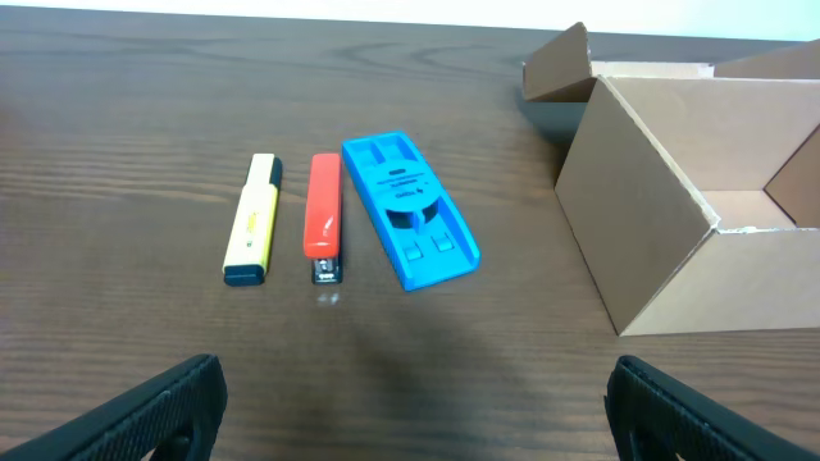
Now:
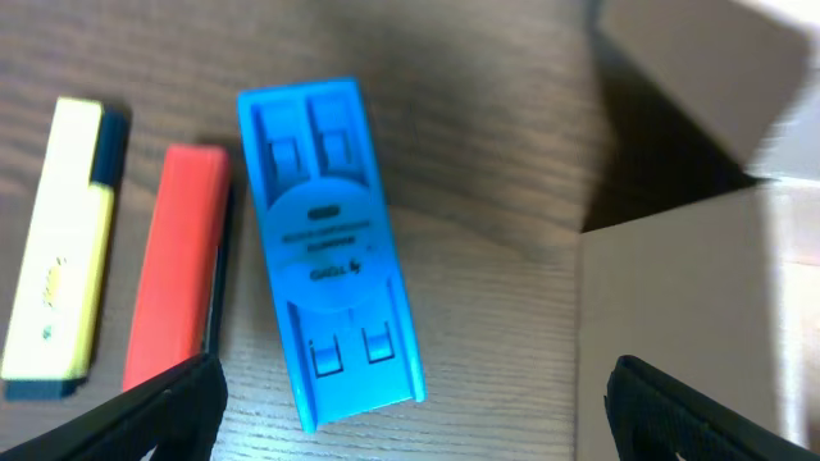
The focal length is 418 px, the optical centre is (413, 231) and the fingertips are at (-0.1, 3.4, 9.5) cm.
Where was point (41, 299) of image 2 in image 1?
[246, 230]
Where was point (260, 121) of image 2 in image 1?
[355, 148]
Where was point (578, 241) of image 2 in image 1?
[553, 192]
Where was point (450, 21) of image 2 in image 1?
[445, 116]
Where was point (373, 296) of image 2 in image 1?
[433, 218]
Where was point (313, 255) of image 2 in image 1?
[395, 188]
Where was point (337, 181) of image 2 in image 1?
[401, 160]
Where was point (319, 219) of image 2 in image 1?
[395, 174]
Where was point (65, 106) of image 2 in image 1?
[257, 156]
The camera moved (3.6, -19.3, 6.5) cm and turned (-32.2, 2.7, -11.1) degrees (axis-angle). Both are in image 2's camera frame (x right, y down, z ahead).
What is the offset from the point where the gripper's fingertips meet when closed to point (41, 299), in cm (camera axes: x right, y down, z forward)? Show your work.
In image 1: (246, 230)
Lens distortion: small
With the camera's turn undone = (246, 230) rotated by (32.2, -2.7, 11.1) degrees = (214, -82)
Shift in y = -82 − 299 = -381 px
Pixels from centre = -82 − 231 = -313 px
Depth = (focal length × move down − pixels from centre × move ahead) ÷ shift = (418 × (-19.3) − (-313) × 6.5) ÷ (-381) = (-8067.4 − (-2034.5)) ÷ (-381) = -6032.9 ÷ (-381) = 15.8 cm
Right of the camera ≈ -14.3 cm
Down from the camera ≈ 2.6 cm
From the fingertips = (right, down, depth) − fingertips = (-14.3, 2.6, 15.8) − (-0.1, 3.4, 9.5) = (-14.2, -0.8, 6.3) cm
Between the fingers? no
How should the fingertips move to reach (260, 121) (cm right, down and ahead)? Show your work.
In image 1: (355, 148)
Lens distortion: small
With the camera's turn undone = (355, 148) rotated by (32.2, -2.7, 11.1) degrees = (362, -183)
Shift in y = -183 − 121 = -304 px
Pixels from centre = -183 − 231 = -414 px
Depth = (focal length × move down − pixels from centre × move ahead) ÷ shift = (418 × (-19.3) − (-414) × 6.5) ÷ (-304) = (-8067.4 − (-2691)) ÷ (-304) = -5376.4 ÷ (-304) = 17.7 cm
Right of the camera = (x − centre x) × depth ÷ focal length = (260 − 413) × 17.7 ÷ 418 = -6.5 cm
Down from the camera = (y − centre y) × depth ÷ focal length = (121 − 231) × 17.7 ÷ 418 = -4.7 cm
From the fingertips = (right, down, depth) − fingertips = (-6.5, -4.7, 17.7) − (-0.1, 3.4, 9.5) = (-6.4, -8.1, 8.2) cm
Between the fingers? no
